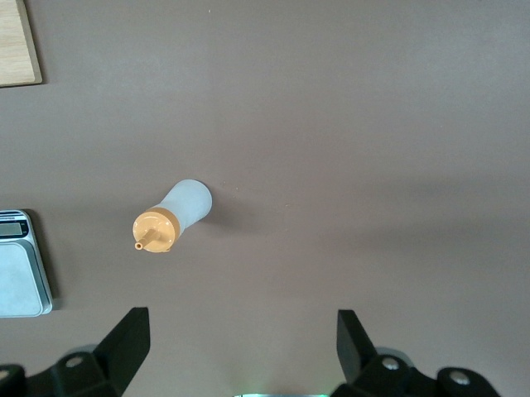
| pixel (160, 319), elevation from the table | 0 mm |
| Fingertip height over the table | 369 mm |
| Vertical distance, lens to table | 511 mm |
